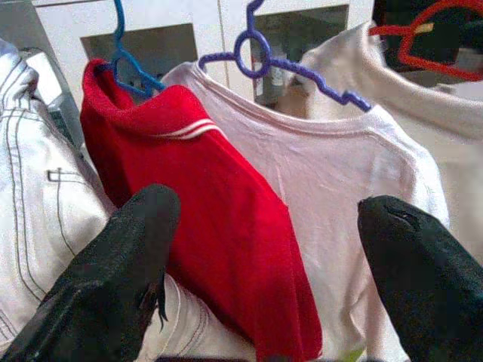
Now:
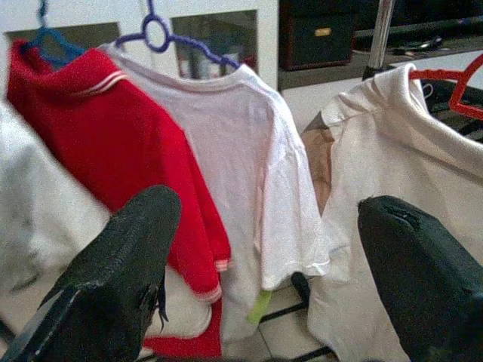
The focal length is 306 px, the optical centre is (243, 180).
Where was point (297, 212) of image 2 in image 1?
hidden
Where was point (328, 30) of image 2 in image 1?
[431, 25]
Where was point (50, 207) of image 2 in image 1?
hidden
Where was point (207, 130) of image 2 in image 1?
[306, 178]
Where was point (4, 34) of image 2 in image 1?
[80, 39]
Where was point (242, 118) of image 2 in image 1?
[360, 173]
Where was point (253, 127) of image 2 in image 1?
[374, 186]
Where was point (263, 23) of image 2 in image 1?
[356, 20]
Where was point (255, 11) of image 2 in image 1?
[347, 6]
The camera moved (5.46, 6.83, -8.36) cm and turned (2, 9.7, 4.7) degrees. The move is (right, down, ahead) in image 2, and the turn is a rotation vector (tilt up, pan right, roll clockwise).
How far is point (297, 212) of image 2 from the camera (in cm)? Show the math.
In image 1: hidden, so can't triangulate
Depth by eye ≈ 39.3 cm
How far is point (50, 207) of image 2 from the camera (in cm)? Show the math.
In image 1: hidden, so can't triangulate
Depth by eye ≈ 27.5 cm
